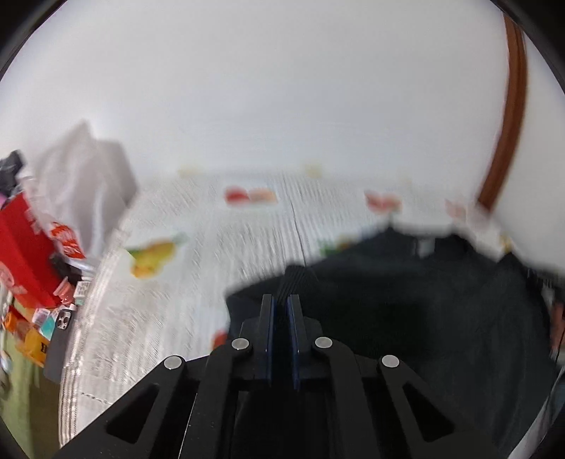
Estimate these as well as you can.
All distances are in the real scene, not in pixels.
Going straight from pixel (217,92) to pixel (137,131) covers 7in.
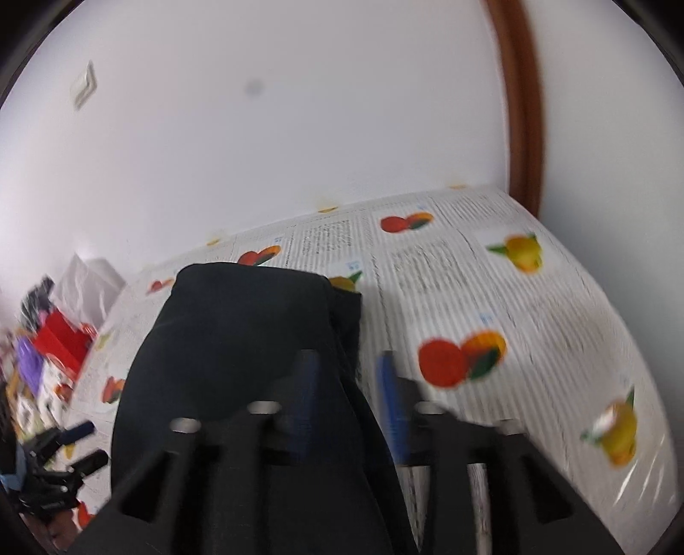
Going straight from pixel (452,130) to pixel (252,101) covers 13in.
